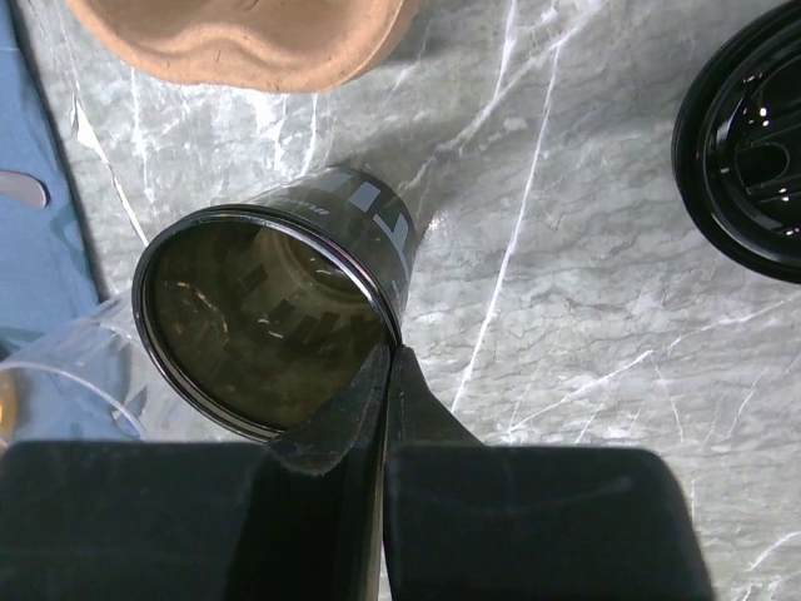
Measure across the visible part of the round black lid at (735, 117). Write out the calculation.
True size ≈ 7.3 cm
Edge pixels: (735, 34), (735, 262)
Size in the image = 262 − 34 = 228 px
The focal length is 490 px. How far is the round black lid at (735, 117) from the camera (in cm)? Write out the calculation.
Depth = focal length × true size / size in the image = 490 × 7.3 / 228 = 15.7 cm
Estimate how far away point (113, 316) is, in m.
0.24
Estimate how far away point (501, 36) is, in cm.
18.8
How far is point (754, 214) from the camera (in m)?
0.17
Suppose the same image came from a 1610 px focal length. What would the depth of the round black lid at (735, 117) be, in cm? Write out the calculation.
Depth = focal length × true size / size in the image = 1610 × 7.3 / 228 = 51.5 cm
